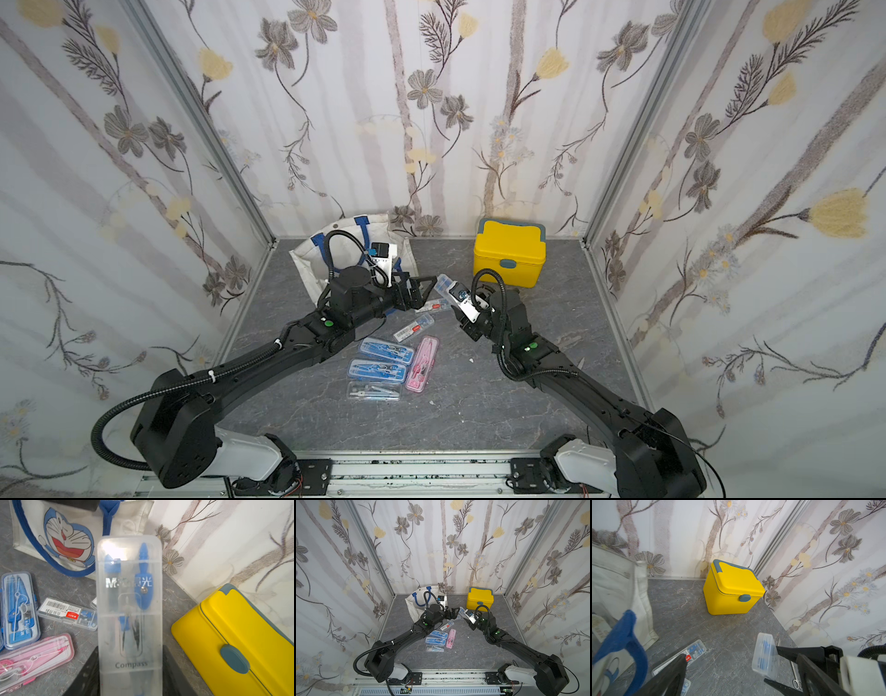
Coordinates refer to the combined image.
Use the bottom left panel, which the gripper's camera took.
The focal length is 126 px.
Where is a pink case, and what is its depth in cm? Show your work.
Location: (11, 666)
Edges: (4, 654), (17, 688)
Size in the image = √((17 - 4)² + (688 - 654)²) = 36 px
Physical size ≈ 5.6 cm
Depth = focal length × physical size / size in the image = 126 × 5.6 / 36 = 19.6 cm
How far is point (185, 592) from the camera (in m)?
0.506
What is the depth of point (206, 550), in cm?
43.0
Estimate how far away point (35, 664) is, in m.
0.214
